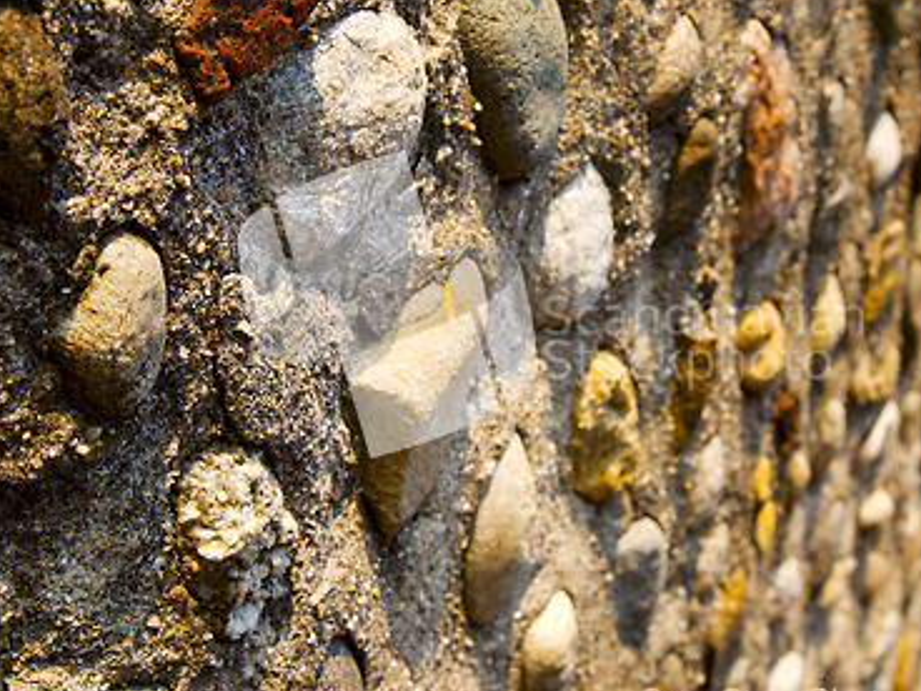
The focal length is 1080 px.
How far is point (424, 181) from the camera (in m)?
0.458
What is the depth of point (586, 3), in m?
0.516
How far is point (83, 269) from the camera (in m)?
0.351
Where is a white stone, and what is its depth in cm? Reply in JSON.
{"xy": [341, 98], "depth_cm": 40.8}
